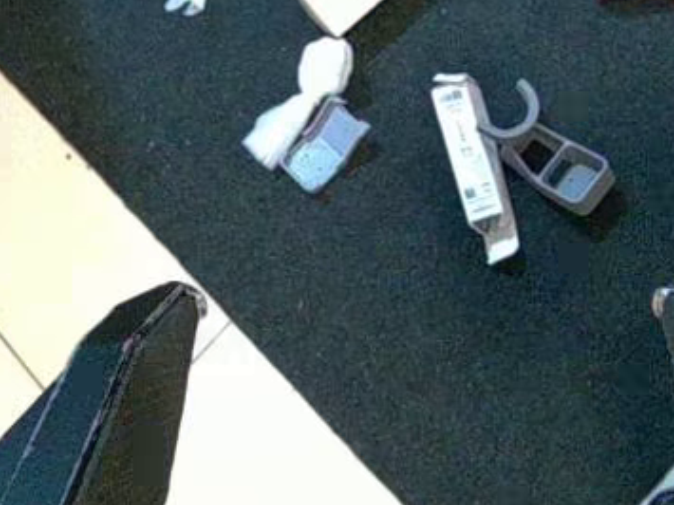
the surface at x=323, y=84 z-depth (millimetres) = 692
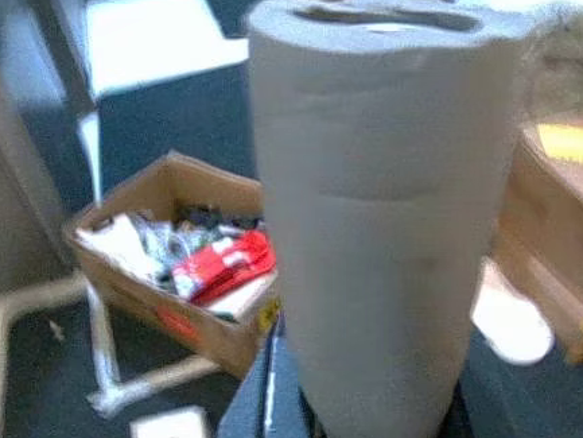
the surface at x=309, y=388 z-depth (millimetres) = 69
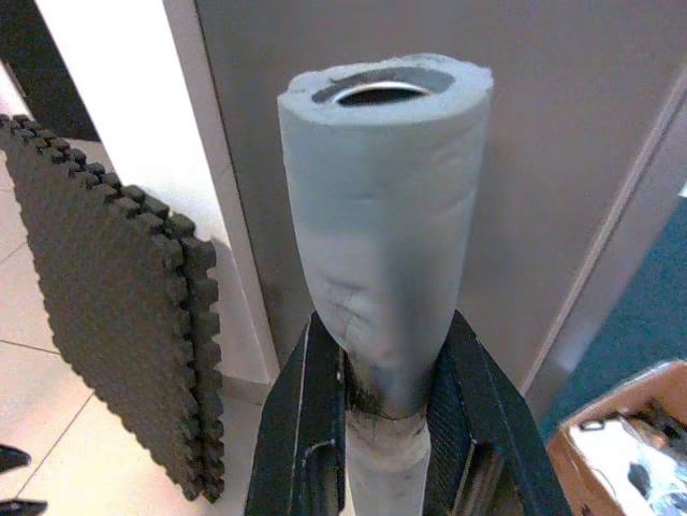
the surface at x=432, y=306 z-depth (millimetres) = 65
